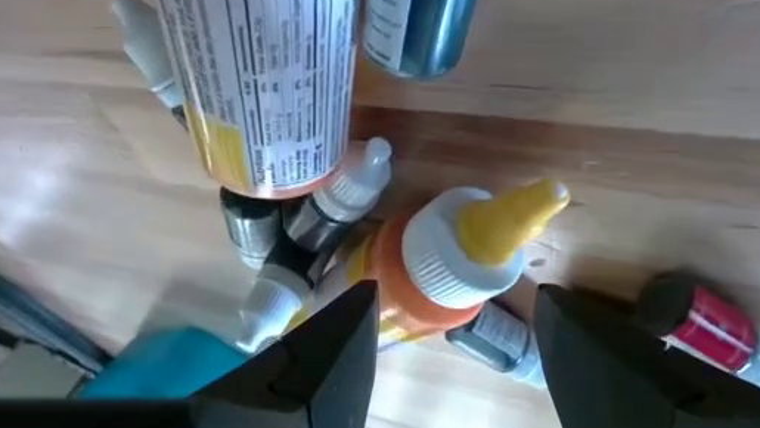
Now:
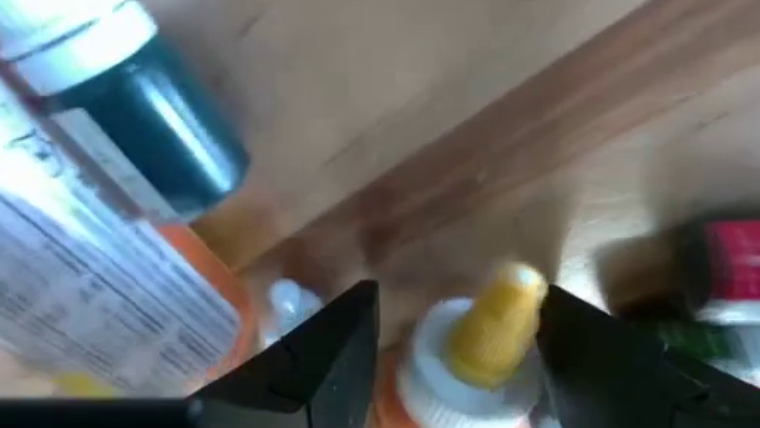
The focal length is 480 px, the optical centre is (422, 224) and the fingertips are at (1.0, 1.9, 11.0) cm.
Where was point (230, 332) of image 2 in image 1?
[337, 159]
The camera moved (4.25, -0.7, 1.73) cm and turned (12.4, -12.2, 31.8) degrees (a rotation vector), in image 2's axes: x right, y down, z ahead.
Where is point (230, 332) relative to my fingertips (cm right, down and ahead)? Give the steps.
Match in image 1: (337, 159)
Lens distortion: small
Without the rotation = (337, 159) rotated by (-12.4, 12.2, -31.8) degrees = (442, 285)
Parallax in x = 442 − 230 = 212 px
Pixels from centre = 442 − 422 = 20 px
Depth = (focal length × move right − pixels from centre × move ahead) ÷ parallax = (480 × 4.25 − 20 × 1.73) ÷ 212 = (2040 − 34.6) ÷ 212 = 2005.4 ÷ 212 = 9.5 cm
Right of the camera = (x − centre x) × depth ÷ focal length = (230 − 422) × 9.5 ÷ 480 = -3.8 cm
Down from the camera = (y − centre y) × depth ÷ focal length = (332 − 224) × 9.5 ÷ 480 = 2.1 cm
From the fingertips = (right, down, depth) − fingertips = (-3.8, 2.1, 9.5) − (1.0, 1.9, 11.0) = (-4.8, 0.2, -1.5) cm
Between the fingers? maybe
